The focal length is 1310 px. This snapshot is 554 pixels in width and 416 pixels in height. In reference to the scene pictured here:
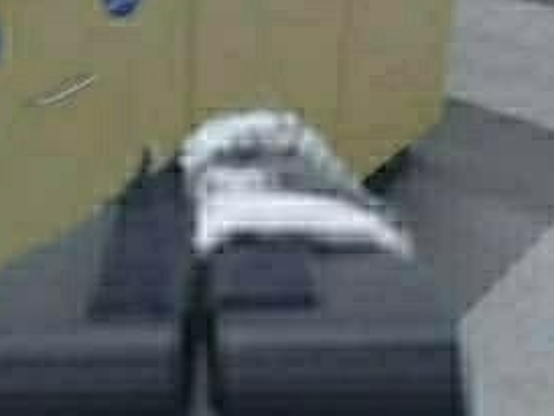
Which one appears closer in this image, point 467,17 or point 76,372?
point 76,372

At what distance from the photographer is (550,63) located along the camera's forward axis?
3287mm

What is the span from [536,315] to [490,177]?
489mm

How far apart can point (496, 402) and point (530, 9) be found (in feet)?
5.686

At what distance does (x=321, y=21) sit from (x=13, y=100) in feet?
2.594

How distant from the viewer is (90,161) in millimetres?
1798

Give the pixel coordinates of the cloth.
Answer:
(279, 185)

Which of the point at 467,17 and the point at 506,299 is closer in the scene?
the point at 506,299

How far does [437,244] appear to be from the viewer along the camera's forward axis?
252.5cm

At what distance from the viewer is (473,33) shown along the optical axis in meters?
3.423

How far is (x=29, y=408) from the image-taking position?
0.106 m

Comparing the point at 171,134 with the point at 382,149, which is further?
the point at 382,149

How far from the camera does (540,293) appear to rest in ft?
7.900

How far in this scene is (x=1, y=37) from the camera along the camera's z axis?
1545mm

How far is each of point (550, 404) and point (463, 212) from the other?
585mm

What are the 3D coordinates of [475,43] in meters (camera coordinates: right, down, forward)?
(0.513, -0.426, 3.367)

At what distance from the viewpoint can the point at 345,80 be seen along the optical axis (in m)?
2.413

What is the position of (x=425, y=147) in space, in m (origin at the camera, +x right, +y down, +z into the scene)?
(0.322, -0.134, 2.863)
